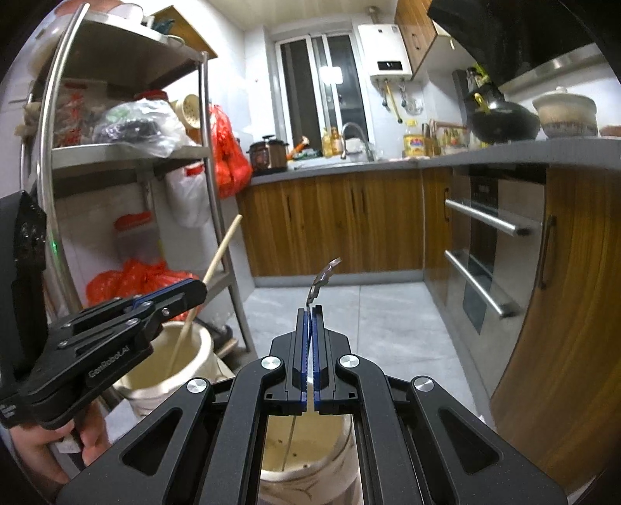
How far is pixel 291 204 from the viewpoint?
1480mm

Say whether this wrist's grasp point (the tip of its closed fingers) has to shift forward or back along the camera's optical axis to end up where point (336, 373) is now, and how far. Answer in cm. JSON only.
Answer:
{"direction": "back", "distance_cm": 5.2}

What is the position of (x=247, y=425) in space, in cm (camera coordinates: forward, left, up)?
(5.1, 1.7, -4.5)

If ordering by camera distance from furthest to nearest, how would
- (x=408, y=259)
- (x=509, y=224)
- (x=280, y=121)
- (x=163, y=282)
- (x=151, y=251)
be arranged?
(x=280, y=121)
(x=408, y=259)
(x=151, y=251)
(x=163, y=282)
(x=509, y=224)

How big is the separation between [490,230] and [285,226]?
120.6 centimetres

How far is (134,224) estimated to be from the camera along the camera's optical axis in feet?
2.053

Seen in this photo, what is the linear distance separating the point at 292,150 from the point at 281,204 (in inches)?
30.72

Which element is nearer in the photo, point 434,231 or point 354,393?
point 354,393

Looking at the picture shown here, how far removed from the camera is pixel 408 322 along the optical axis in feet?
3.653

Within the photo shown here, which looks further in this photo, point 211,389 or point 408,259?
point 408,259

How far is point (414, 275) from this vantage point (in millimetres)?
1475

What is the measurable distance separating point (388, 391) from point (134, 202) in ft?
3.285

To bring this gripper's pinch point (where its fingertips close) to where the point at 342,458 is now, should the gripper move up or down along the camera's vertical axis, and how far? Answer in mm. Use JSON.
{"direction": "down", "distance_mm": 74}

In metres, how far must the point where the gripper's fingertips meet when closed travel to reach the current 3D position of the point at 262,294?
1.577

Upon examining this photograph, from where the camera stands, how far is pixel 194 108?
98.1cm

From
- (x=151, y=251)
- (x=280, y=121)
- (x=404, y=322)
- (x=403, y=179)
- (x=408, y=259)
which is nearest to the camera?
(x=151, y=251)

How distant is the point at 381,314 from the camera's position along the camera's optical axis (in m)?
1.236

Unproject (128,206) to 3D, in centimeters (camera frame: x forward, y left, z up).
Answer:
(69.7, 69.0, 19.3)

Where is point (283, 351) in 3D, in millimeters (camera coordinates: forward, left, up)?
(88, 11, -37)

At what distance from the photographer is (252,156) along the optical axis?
151.6cm

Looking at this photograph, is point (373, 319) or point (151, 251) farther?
point (373, 319)

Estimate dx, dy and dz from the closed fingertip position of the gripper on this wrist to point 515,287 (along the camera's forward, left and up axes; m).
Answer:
(0.290, -0.494, -0.037)

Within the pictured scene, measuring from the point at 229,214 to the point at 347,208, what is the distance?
75.1 cm

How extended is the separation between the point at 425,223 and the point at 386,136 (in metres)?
0.867

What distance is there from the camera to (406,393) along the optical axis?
6.7 cm

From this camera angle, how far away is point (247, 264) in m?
1.687

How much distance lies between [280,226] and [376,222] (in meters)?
0.612
